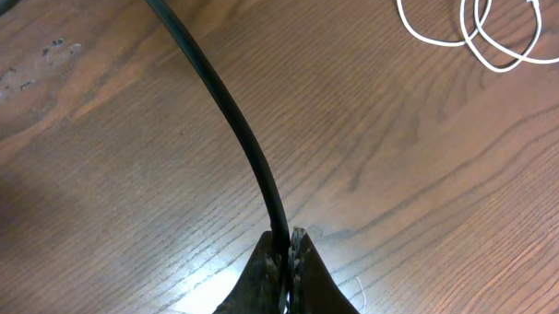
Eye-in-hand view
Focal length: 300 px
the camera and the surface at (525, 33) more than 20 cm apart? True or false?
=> True.
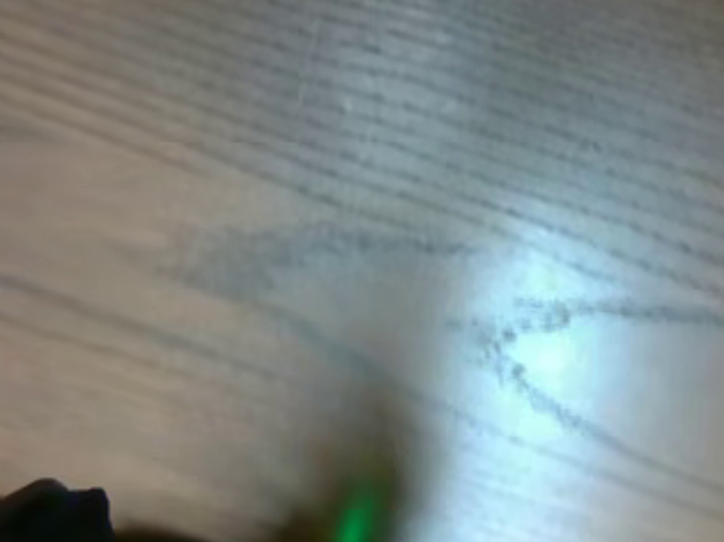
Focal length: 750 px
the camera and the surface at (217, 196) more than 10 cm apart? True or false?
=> True.
